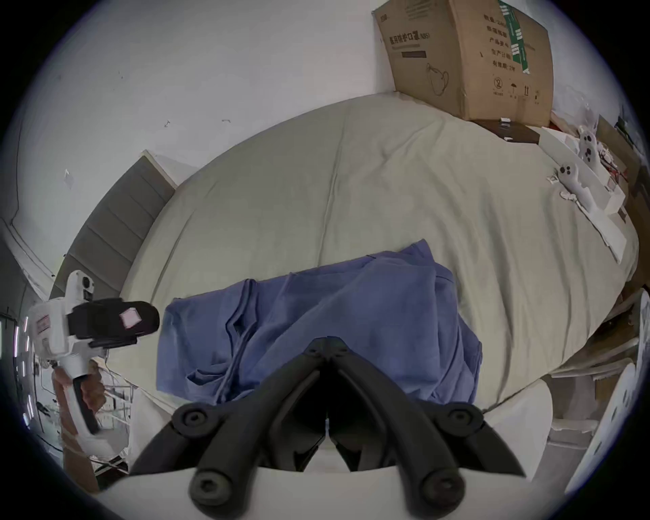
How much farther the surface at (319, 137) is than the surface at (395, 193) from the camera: 0.230 metres.
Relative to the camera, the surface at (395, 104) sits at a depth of 0.541 metres.
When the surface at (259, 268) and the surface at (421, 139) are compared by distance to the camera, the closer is the surface at (259, 268).
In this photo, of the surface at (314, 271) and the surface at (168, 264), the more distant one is the surface at (168, 264).
